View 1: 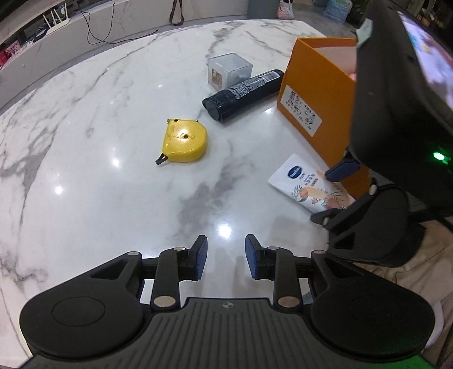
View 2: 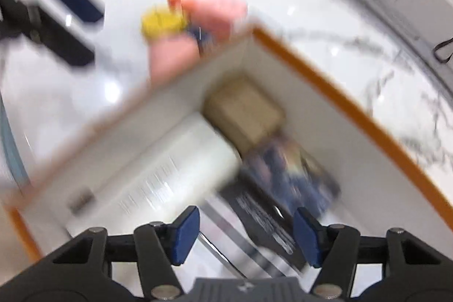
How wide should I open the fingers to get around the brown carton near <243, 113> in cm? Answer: 6.0 cm.
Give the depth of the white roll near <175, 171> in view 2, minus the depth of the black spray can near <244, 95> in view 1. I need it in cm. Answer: -4.0 cm.
